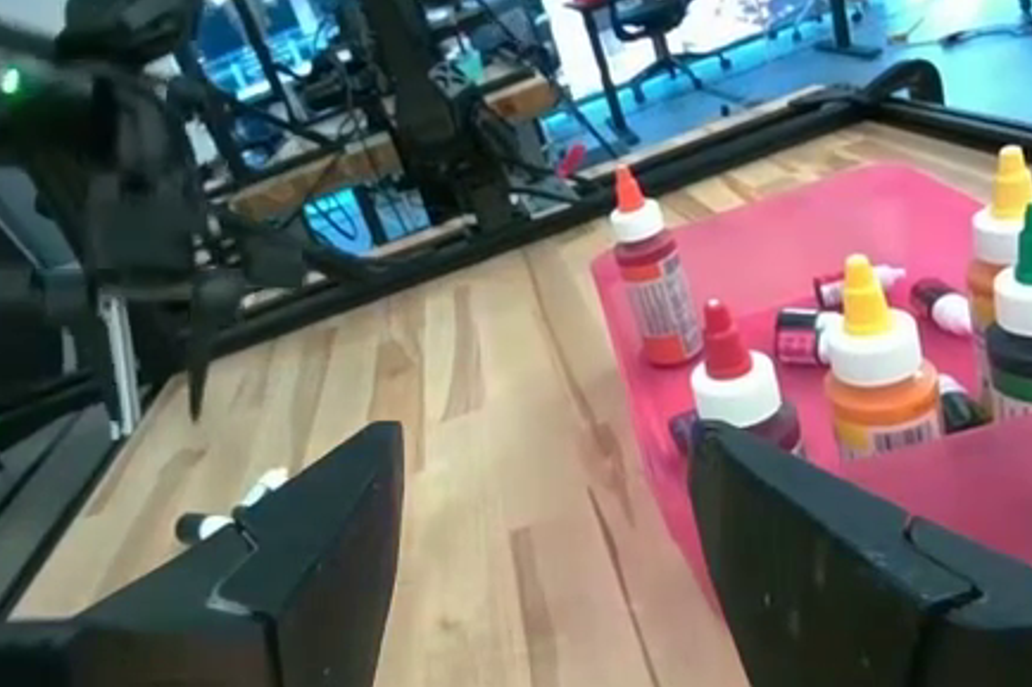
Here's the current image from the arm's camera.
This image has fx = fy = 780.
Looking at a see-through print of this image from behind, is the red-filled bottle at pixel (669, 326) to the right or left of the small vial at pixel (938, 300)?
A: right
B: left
A: right
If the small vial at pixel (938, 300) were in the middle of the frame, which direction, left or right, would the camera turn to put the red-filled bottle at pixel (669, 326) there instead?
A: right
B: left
B: left
